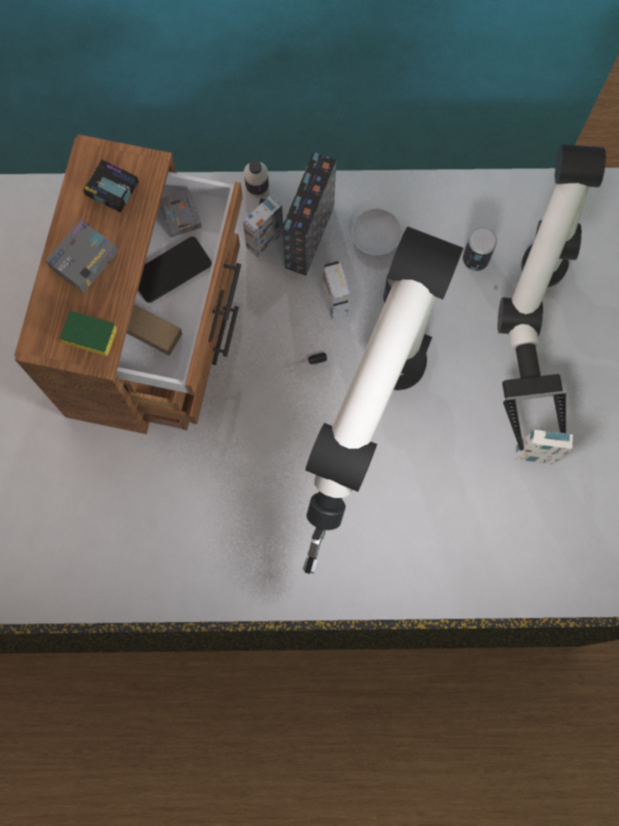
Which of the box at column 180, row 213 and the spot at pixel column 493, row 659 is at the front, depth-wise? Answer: The box at column 180, row 213
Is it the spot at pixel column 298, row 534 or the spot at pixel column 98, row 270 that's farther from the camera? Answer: The spot at pixel column 298, row 534
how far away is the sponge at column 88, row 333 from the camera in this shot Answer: 2.29 meters
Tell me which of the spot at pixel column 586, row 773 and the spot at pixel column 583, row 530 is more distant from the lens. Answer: The spot at pixel column 586, row 773
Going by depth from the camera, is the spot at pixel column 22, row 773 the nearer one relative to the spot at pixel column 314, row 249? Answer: No
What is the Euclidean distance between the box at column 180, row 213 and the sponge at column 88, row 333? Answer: 0.35 meters
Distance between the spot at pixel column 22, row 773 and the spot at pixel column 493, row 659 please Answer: 1.44 meters
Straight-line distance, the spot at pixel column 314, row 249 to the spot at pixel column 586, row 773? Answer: 1.79 meters
